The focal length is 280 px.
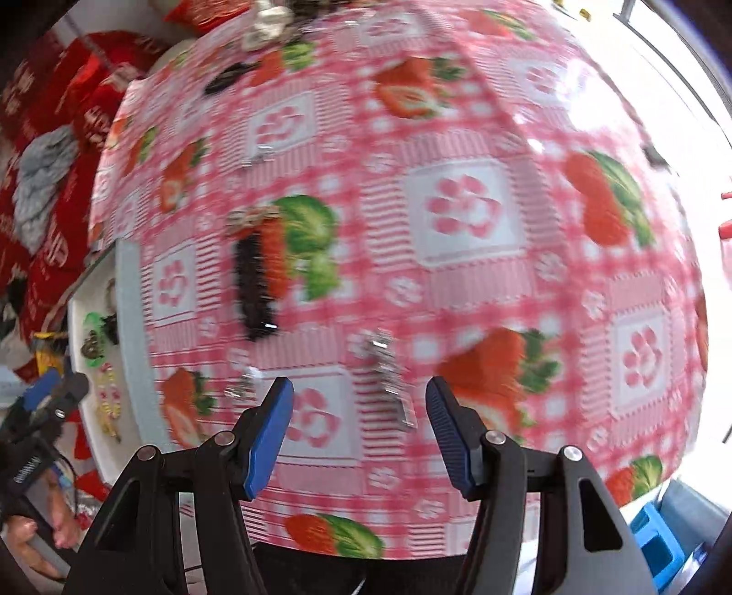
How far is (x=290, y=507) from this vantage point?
18.5cm

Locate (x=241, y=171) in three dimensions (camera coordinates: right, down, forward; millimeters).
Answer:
(-103, -124, 210)

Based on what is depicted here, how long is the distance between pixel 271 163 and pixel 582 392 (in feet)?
0.94

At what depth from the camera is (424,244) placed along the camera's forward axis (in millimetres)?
168

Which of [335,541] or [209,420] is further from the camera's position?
[209,420]

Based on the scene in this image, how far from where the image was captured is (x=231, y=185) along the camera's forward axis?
21.2 centimetres

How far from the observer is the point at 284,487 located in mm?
187

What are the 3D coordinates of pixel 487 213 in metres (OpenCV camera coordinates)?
(0.082, -0.063, 0.158)

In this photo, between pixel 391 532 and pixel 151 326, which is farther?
pixel 151 326

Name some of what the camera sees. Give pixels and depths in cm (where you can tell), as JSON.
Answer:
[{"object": "silver clip", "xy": [389, 380], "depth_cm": 17.0}, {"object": "blue stool", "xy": [659, 544]}, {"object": "black hair clip", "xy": [254, 284], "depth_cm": 19.1}]

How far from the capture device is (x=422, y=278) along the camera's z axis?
168mm

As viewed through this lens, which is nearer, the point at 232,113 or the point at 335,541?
the point at 335,541

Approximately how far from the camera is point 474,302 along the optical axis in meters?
0.16

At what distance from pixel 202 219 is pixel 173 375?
148mm

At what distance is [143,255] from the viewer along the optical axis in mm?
244

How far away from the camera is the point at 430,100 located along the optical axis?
0.17 meters

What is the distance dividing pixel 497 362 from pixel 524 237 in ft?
0.26

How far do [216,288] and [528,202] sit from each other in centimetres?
24.0
